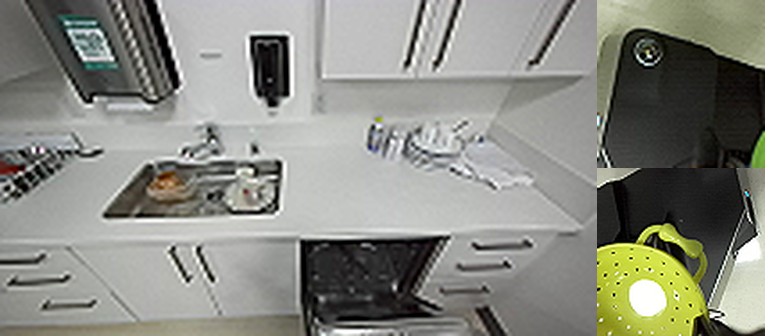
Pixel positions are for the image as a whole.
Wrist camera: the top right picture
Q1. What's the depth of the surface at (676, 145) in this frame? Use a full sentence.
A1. Measured from the camera, the surface at (676, 145) is 47.7 cm away.

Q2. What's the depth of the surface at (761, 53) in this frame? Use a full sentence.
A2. Measured from the camera, the surface at (761, 53) is 101.5 cm away.

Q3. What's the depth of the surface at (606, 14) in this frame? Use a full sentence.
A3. Measured from the camera, the surface at (606, 14) is 77.2 cm away.

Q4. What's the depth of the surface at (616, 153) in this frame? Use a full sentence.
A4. Measured from the camera, the surface at (616, 153) is 43.8 cm away.

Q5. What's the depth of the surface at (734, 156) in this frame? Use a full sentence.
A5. Measured from the camera, the surface at (734, 156) is 54.8 cm away.

